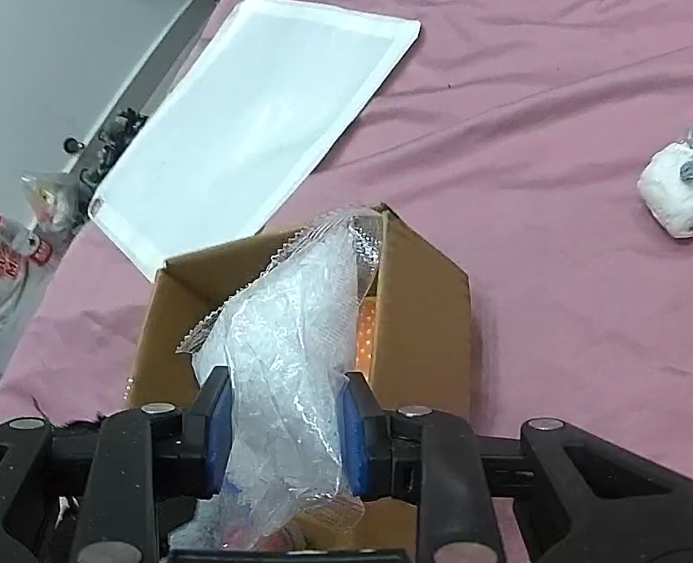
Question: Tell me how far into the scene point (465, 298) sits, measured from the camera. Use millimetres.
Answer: About 301 millimetres

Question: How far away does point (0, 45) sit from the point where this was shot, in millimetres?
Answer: About 1234 millimetres

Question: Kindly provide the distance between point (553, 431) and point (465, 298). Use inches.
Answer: About 8.3 inches

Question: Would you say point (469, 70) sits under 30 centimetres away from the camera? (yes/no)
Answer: No

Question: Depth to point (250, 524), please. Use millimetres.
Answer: About 132 millimetres

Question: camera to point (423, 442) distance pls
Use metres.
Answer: About 0.091 metres

